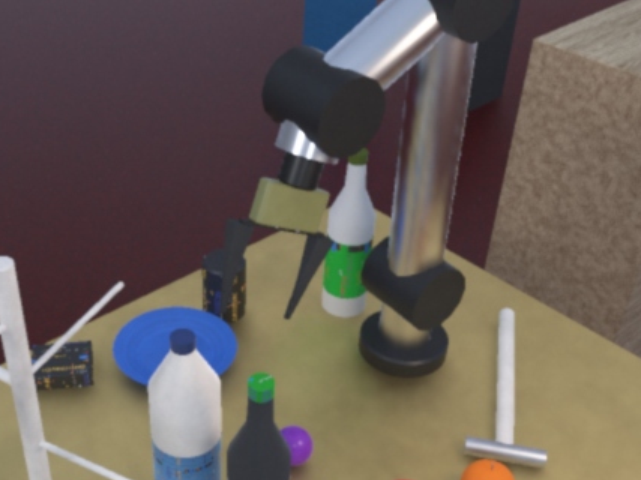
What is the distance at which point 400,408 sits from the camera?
1.402 meters

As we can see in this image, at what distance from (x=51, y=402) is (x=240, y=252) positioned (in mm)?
427

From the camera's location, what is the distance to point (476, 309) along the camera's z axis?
1617mm

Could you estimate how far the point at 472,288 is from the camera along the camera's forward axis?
5.468 ft

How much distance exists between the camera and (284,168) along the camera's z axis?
3.877 feet

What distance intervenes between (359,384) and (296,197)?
388 mm

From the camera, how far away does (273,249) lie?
1730 mm

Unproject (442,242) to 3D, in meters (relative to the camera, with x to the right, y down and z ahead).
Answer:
(0.176, 0.004, 1.360)

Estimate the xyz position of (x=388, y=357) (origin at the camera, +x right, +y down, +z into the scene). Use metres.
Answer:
(0.105, 0.185, 1.445)

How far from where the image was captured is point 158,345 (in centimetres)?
147.6

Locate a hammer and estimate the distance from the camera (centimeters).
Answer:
[505,408], 138.2 centimeters

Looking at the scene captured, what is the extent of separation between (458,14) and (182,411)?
0.569 meters

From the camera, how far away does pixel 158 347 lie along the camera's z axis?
1.473m

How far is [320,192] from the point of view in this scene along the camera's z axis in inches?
47.72

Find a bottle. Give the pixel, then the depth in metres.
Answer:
[186, 438], 1.067 metres

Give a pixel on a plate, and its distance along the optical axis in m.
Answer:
[152,341], 1.484 m
